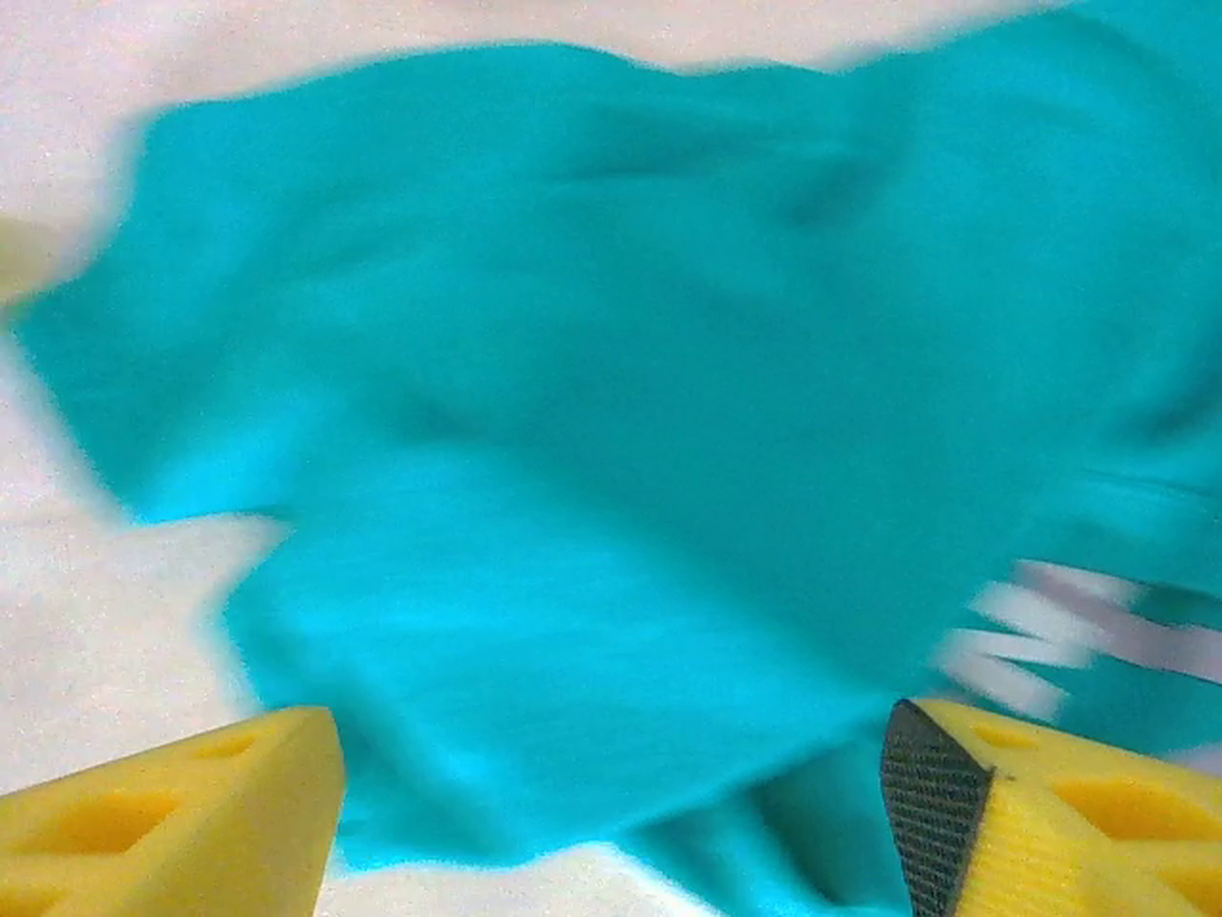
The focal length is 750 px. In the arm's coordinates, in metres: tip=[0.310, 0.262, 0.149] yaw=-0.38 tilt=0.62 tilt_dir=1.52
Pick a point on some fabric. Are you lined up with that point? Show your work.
Fabric: at (787, 358)
Where the gripper would land if lowered straight down: (717, 635)
Gap right in the image ≈ 0.024 m
Gap up in the image ≈ 0.076 m
Image right, in the arm's axes = (cos(yaw), sin(yaw)) = (cos(-0.38), sin(-0.38)) = (0.929, -0.371)
Image up, in the arm's axes = (-sin(yaw), cos(yaw)) = (0.371, 0.929)
Move = gap right · image right + gap up · image up = 0.024 · (0.929, -0.371) + 0.076 · (0.371, 0.929) = (0.050, 0.062) m
New position = tip + move = (0.310, 0.262) + (0.050, 0.062) = (0.360, 0.324) m
Distance to move = √(0.050² + 0.062²) = 0.080 m
Lined up (within 0.02 m)? 0.080 ≥ 0.02, so no
